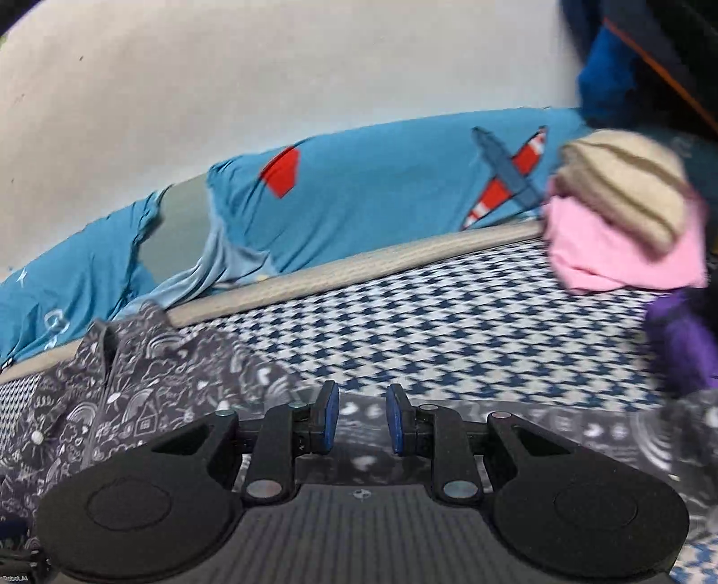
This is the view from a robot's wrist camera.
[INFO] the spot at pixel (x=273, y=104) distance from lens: 15.6 in
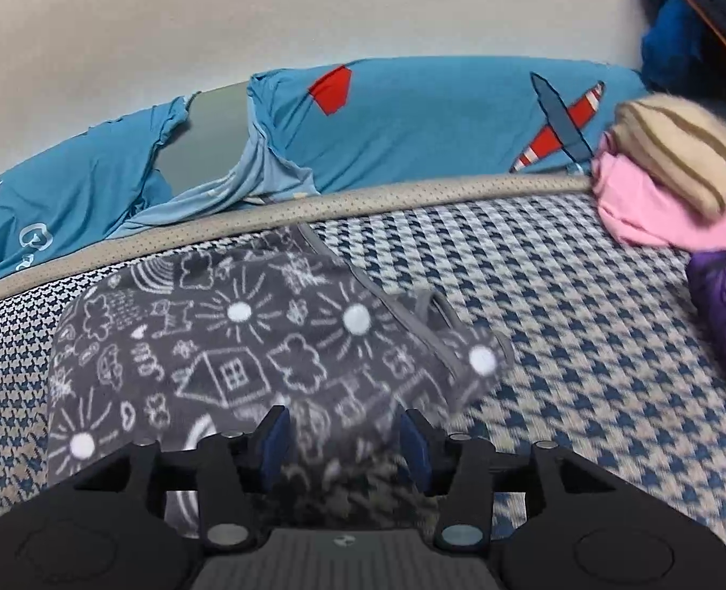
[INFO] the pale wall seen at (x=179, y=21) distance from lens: 16.1 in
